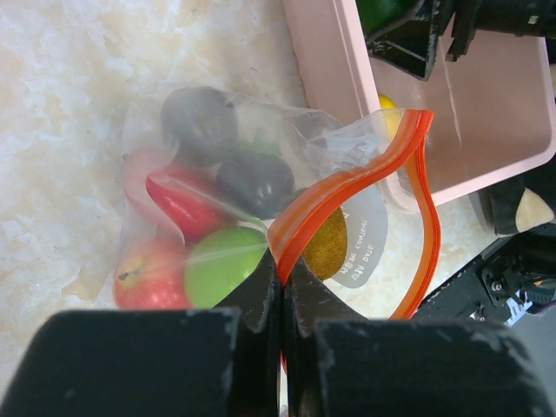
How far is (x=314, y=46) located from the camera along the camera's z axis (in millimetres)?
325

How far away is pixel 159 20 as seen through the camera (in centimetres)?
33.7

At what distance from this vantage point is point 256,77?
373mm

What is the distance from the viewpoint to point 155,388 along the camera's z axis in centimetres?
3.0

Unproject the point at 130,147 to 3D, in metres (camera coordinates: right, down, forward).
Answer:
(-0.148, -0.060, 0.330)

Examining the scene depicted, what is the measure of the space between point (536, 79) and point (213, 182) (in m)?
0.33

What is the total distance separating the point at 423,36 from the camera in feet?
0.97

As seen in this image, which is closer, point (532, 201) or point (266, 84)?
point (266, 84)

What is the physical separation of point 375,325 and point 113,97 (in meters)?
0.36

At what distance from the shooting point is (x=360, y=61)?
0.824ft

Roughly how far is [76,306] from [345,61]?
327mm

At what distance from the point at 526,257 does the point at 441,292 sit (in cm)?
14.6

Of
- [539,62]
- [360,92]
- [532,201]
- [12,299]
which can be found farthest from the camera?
[532,201]

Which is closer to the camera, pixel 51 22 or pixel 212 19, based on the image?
pixel 51 22

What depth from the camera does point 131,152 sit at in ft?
1.08

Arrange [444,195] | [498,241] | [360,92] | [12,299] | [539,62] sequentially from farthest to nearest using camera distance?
[498,241] > [539,62] > [12,299] > [444,195] > [360,92]

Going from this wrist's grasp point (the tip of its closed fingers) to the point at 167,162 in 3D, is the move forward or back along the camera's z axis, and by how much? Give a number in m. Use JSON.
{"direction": "forward", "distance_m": 0.188}

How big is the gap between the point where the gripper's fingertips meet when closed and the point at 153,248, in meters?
0.21

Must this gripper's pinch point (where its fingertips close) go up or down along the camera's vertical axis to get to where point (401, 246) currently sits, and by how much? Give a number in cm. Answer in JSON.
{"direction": "down", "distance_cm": 3.0}

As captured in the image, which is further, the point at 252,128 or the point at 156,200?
the point at 252,128

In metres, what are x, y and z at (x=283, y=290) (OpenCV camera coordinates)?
(0.000, 0.024, 0.100)

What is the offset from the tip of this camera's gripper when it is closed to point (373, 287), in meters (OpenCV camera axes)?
(0.115, 0.081, 0.284)

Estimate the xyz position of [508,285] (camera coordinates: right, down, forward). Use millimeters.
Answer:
(338, 114, 501)

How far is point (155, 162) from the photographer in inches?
13.10

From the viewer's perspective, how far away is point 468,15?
272 mm

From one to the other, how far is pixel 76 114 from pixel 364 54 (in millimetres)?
263

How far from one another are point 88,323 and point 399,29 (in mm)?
346
